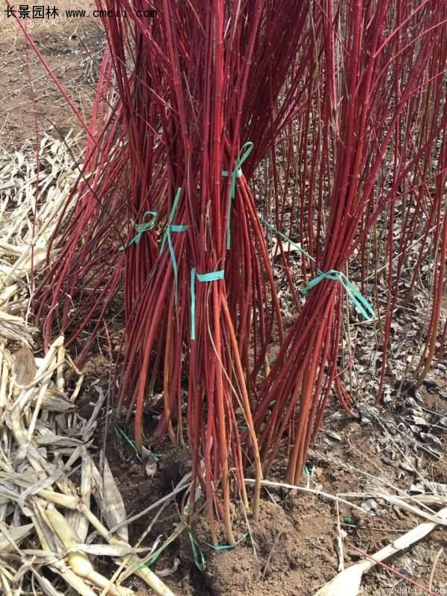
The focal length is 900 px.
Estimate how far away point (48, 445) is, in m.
2.102
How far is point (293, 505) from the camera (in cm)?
193.9
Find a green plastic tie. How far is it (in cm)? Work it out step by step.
Location: (332, 276)
Edge pixels: (259, 217), (375, 317)
Size in pixels = √((375 − 259)² + (317 − 217)²) = 153 px
Real size ≈ 31.0 cm
Depth = focal length × real size / size in pixels = 900 × 31.0 / 153 = 182.4 cm
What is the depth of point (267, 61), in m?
1.751
